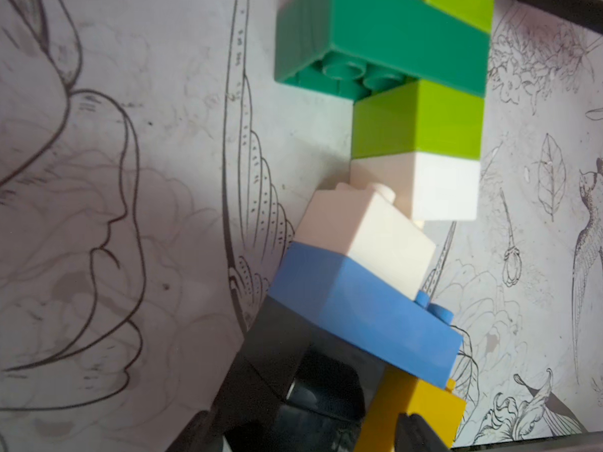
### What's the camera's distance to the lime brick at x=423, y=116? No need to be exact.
10 cm.

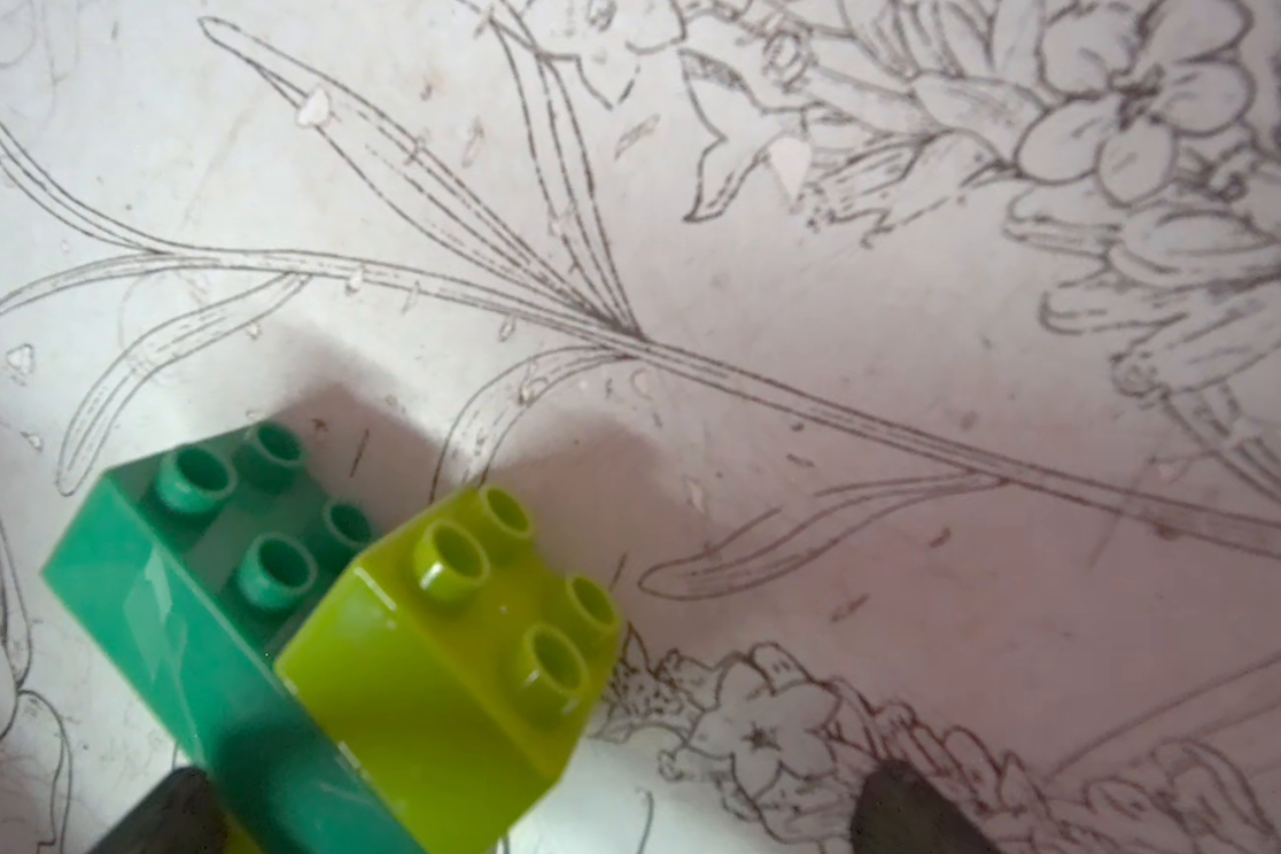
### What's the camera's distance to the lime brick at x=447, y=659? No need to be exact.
8 cm.

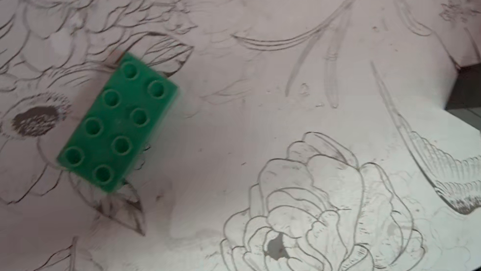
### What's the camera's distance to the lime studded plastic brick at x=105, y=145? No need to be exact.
17 cm.

